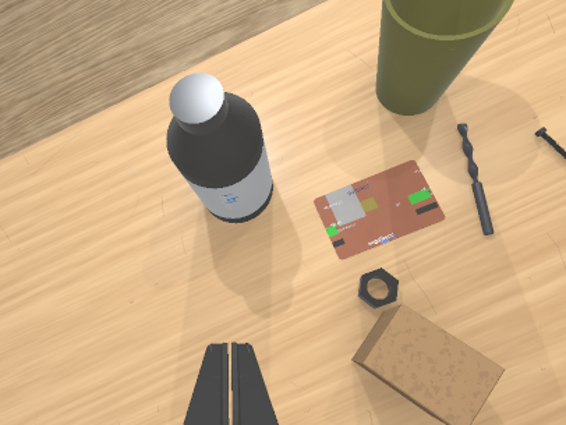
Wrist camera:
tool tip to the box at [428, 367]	0.183 m
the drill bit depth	0.333 m
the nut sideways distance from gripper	right by 0.119 m
